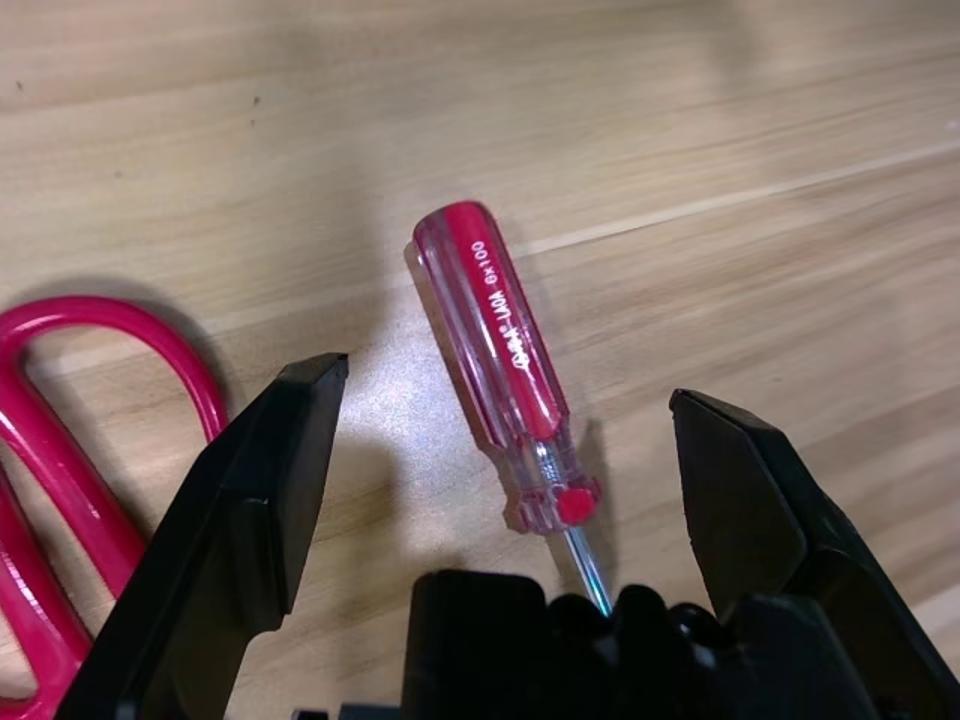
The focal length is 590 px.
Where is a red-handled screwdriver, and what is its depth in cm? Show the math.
Pixel: (491, 326)
Edges: (484, 426), (562, 397)
Apparent span = sqrt((562 - 484)^2 + (426 - 397)^2) = 83 px
Physical span ≈ 2.0 cm
Depth = focal length * physical span / apparent span = 590 * 2.0 / 83 = 14.2 cm
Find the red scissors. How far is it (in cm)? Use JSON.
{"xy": [51, 633], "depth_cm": 13.1}
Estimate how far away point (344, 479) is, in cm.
15.4
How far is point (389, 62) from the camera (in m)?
0.17
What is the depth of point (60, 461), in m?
0.13
